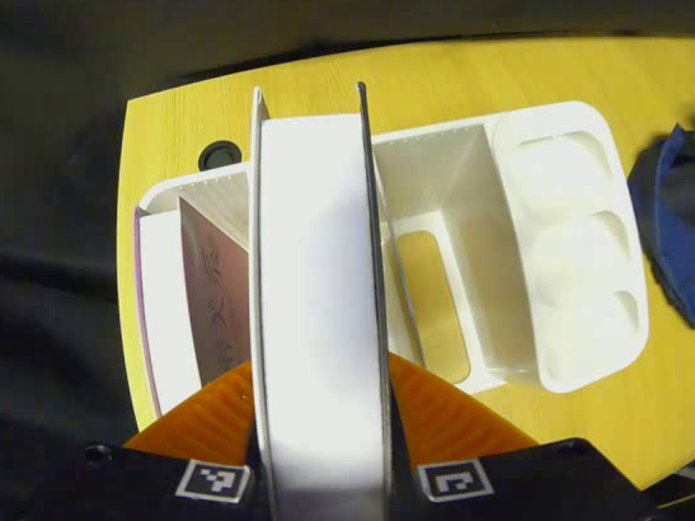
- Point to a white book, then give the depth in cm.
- x=319, y=338, 11.3 centimetres
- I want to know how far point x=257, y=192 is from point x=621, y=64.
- Measured in 3D, the distance from point x=257, y=192 to point x=621, y=64 is 68.2 centimetres.
